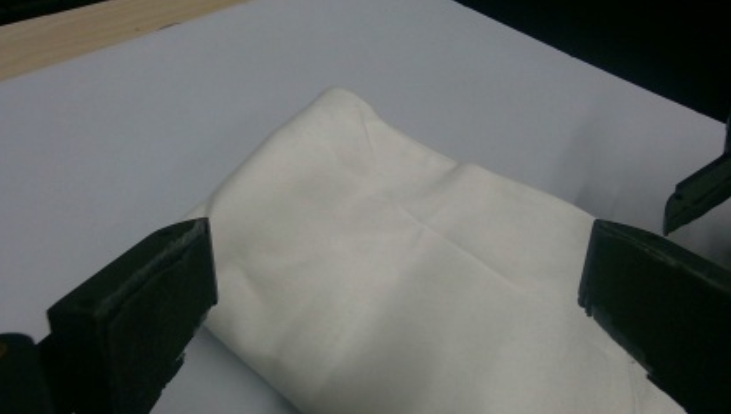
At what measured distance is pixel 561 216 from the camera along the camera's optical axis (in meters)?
0.175

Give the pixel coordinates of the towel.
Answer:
(413,286)

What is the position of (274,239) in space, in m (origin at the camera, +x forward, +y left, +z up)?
(0.152, 0.037, -0.013)

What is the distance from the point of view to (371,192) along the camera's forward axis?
0.178m

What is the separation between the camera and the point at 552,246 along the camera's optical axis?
17.0cm

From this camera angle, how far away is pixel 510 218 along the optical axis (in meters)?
0.174

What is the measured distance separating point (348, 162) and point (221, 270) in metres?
0.075

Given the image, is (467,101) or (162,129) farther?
(467,101)

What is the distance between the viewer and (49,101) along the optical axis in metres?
0.212

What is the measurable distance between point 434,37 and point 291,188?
25.7 centimetres

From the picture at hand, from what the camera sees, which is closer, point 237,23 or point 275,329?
point 275,329

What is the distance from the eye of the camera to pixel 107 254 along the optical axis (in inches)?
6.36

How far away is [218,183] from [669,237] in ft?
0.895

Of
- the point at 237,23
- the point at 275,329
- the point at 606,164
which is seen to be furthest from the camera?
the point at 237,23

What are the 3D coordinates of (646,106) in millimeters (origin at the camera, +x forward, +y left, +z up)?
(341, -255, 91)

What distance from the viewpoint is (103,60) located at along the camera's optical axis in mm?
243

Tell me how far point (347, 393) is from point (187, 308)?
0.070 meters

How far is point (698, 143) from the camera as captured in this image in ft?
1.040
